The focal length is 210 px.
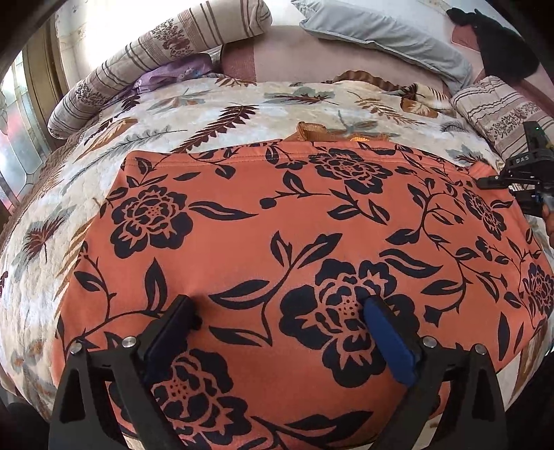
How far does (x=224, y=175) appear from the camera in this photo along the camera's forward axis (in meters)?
0.171

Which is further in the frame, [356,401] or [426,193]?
[426,193]

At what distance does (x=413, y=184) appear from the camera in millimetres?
164

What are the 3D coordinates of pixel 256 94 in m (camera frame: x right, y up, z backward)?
(-0.043, 0.305, -0.377)

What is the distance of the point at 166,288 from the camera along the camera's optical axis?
0.344ft

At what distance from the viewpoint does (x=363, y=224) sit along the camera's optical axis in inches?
5.21

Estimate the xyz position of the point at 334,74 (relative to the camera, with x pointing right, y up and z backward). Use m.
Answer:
(0.159, 0.442, -0.435)

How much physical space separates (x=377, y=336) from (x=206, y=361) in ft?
0.261

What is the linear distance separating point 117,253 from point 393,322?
0.542ft

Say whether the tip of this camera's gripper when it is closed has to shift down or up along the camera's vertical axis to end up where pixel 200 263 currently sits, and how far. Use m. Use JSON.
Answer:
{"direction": "up", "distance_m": 0.020}

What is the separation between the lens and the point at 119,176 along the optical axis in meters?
0.167

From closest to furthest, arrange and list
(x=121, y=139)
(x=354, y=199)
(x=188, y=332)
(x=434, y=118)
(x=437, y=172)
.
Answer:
(x=188, y=332) → (x=354, y=199) → (x=437, y=172) → (x=121, y=139) → (x=434, y=118)

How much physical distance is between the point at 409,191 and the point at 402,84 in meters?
0.540

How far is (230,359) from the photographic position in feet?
0.275

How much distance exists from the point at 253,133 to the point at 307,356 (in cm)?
26.7

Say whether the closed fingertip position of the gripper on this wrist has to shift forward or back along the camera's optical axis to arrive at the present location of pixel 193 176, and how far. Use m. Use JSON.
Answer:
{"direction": "forward", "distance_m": 0.043}

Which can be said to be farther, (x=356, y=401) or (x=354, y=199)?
(x=354, y=199)

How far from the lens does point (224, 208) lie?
141mm

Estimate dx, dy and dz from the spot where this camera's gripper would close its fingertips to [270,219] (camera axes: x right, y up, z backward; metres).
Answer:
(-0.004, 0.047, -0.004)

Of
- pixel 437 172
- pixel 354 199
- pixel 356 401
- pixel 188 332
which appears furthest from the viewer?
pixel 437 172

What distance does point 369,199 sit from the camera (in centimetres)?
14.9

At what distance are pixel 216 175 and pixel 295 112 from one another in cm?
21.5

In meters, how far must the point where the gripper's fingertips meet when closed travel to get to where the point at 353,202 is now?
0.084

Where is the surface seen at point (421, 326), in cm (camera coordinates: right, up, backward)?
(7.4, -4.6, -8.3)

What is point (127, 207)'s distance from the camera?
143 mm

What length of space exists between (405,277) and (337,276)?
0.042m

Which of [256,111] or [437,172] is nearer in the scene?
[437,172]
